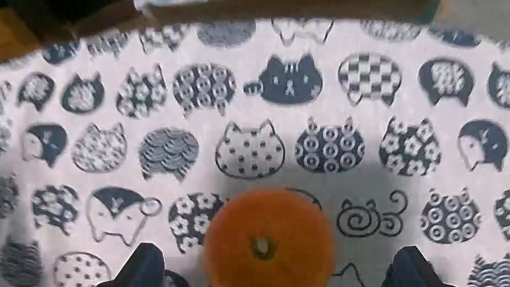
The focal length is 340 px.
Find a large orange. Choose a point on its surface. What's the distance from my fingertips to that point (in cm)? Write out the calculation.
Where the fingertips would meet: at (279, 255), depth ≈ 12.9 cm
Large orange: at (267, 241), depth ≈ 13.8 cm
Ahead = object depth - fingertip depth = 13.8 - 12.9 = 0.9 cm
Right of the fingertips ≈ -0.4 cm
Down from the fingertips ≈ -0.4 cm
Straight-line distance = √(ahead² + right² + down²) = √(0.9² + (-0.4)² + (-0.4)²) = 1.1 cm
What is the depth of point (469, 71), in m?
0.20
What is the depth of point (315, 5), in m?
0.35
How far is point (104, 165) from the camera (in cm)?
20.3
